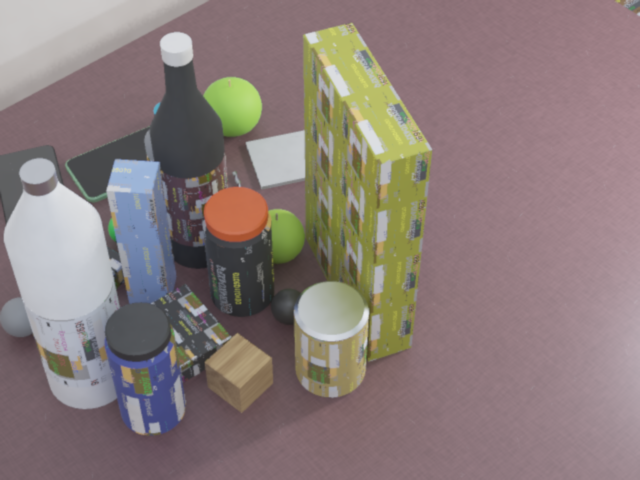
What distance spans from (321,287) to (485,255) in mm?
256

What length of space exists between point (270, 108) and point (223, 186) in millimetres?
269

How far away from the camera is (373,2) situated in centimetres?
164.9

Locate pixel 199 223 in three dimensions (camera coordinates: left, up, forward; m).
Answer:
(0.131, 0.018, 1.280)

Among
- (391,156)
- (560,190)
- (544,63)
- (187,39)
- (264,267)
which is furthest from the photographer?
(544,63)

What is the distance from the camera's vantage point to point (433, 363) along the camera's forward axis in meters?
1.256

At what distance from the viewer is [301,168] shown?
143.4 centimetres

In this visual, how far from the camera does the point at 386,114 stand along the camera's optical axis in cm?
106.5

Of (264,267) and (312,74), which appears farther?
(264,267)

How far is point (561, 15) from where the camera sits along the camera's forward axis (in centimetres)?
163.2

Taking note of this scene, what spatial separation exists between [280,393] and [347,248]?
169 mm

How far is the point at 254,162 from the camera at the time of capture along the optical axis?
1441mm

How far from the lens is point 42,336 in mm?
1133

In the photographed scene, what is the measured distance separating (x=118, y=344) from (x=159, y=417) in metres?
0.114

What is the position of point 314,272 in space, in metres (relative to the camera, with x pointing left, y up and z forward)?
(0.006, -0.037, 1.336)

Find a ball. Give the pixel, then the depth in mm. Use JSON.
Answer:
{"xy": [15, 318], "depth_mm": 1247}

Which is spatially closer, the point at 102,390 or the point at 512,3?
the point at 102,390

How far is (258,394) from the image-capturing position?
122.4cm
